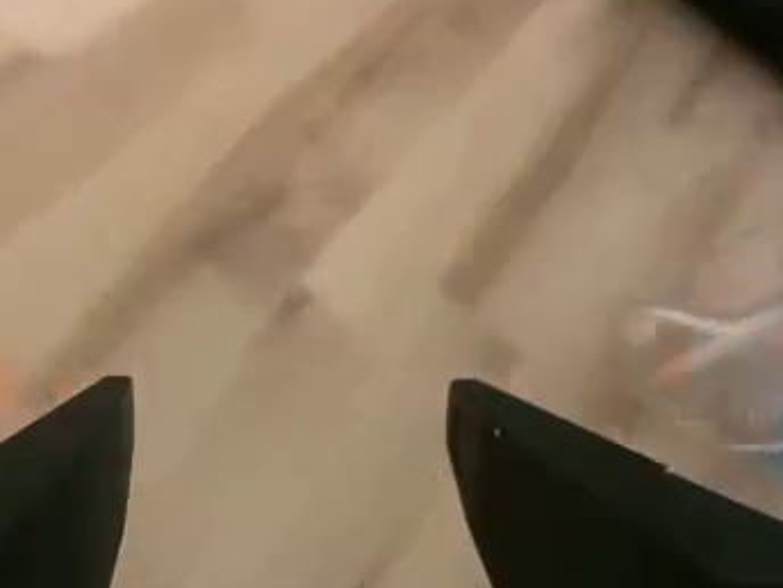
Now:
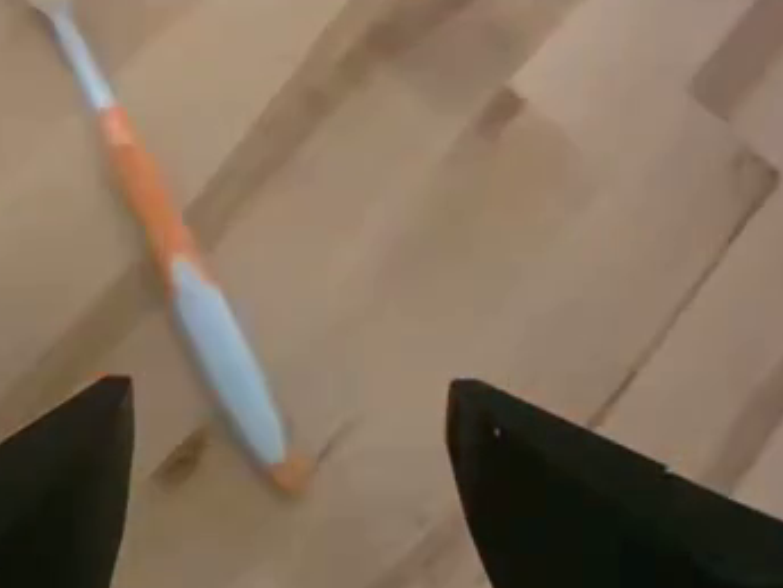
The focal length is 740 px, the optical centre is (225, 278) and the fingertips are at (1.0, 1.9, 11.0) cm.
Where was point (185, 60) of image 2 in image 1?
[27, 262]
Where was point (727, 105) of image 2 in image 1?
[470, 301]
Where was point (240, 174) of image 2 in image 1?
[74, 356]
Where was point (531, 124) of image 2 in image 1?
[317, 314]
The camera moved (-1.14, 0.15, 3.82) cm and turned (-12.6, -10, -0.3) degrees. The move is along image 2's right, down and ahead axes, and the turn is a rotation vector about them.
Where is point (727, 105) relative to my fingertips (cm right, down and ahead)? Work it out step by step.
Same point in image 1: (470, 301)
Lens distortion: small
With the camera's turn undone = (470, 301) rotated by (12.6, 10, 0.3) degrees = (631, 133)
Disparity in x = 631 − 727 = -96 px
Pixels from centre = 631 − 225 = 406 px
Depth = (focal length × move right − pixels from centre × move ahead) ÷ disparity = (740 × (-1.14) − 406 × 3.82) ÷ (-96) = (-843.6 − 1550.92) ÷ (-96) = -2394.52 ÷ (-96) = 24.9 cm
Right of the camera ≈ 17.1 cm
Down from the camera ≈ -5.9 cm
From the fingertips = (right, down, depth) − fingertips = (17.1, -5.9, 24.9) − (1.0, 1.9, 11.0) = (16.1, -7.8, 13.9) cm
Between the fingers? no
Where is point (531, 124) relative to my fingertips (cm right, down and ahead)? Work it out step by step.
Same point in image 1: (317, 314)
Lens distortion: small
With the camera's turn undone = (317, 314) rotated by (12.6, 10, 0.3) degrees = (455, 149)
Disparity in x = 455 − 531 = -76 px
Pixels from centre = 455 − 225 = 230 px
Depth = (focal length × move right − pixels from centre × move ahead) ÷ disparity = (740 × (-1.14) − 230 × 3.82) ÷ (-76) = (-843.6 − 878.6) ÷ (-76) = -1722.2 ÷ (-76) = 22.7 cm
Right of the camera = (x − centre x) × depth ÷ focal length = (531 − 225) × 22.7 ÷ 740 = 9.4 cm
Down from the camera = (y − centre y) × depth ÷ focal length = (124 − 278) × 22.7 ÷ 740 = -4.7 cm
From the fingertips = (right, down, depth) − fingertips = (9.4, -4.7, 22.7) − (1.0, 1.9, 11.0) = (8.4, -6.6, 11.7) cm
Between the fingers? no
